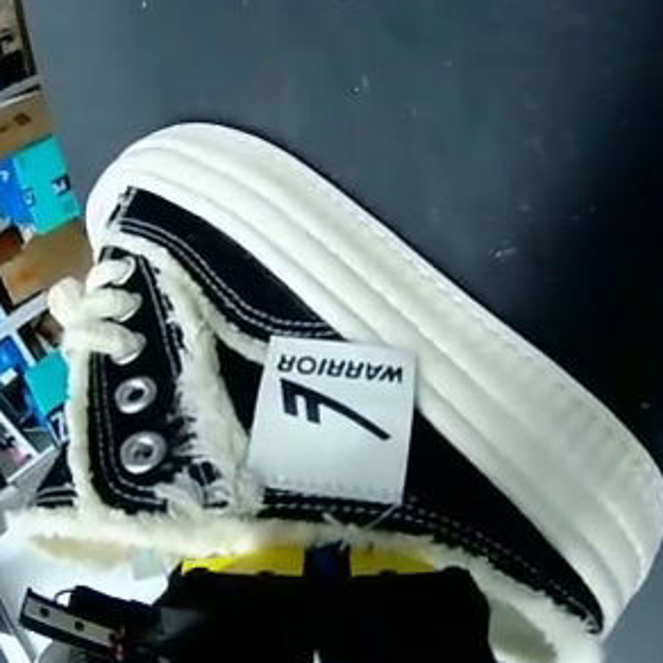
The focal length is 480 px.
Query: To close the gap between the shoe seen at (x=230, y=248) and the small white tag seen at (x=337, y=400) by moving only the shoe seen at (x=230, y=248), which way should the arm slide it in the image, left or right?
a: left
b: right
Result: b
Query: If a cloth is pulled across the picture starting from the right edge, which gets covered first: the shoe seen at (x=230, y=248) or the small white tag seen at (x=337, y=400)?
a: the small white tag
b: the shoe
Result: a
